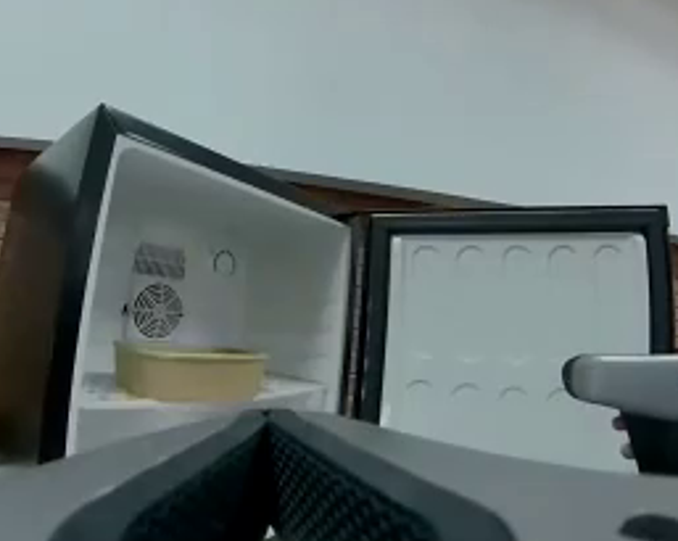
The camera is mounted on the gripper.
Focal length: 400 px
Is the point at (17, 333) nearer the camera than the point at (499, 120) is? Yes
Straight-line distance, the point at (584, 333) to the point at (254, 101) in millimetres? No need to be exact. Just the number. 867
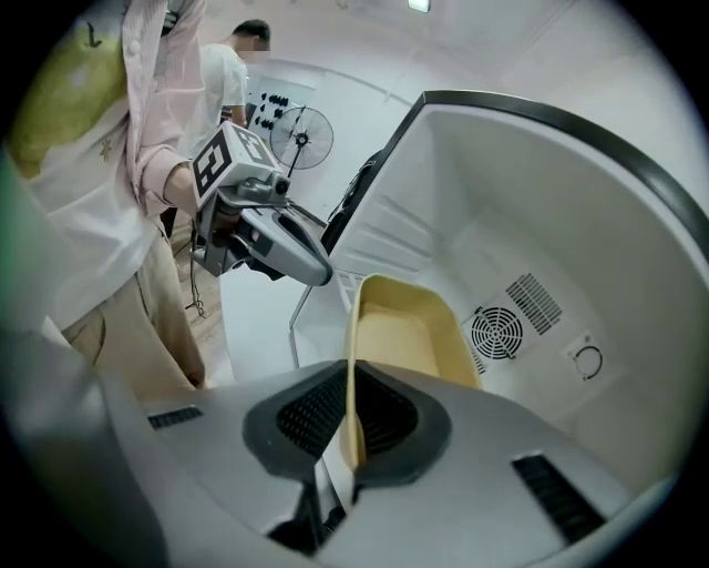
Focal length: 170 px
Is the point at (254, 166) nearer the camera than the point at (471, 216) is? Yes
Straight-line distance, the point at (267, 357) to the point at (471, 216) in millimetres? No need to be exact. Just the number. 473
